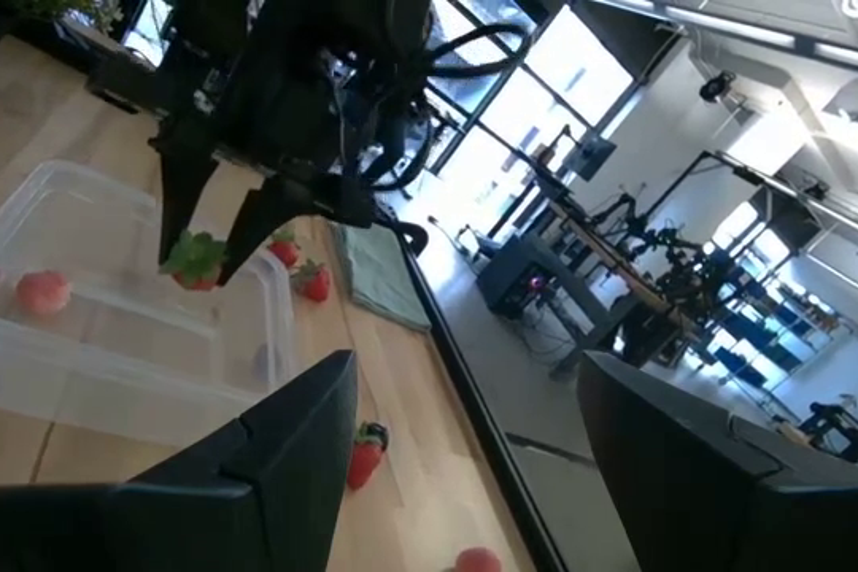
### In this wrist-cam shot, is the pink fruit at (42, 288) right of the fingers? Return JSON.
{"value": false}

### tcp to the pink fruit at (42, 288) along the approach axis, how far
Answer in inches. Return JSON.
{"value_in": 7.6}

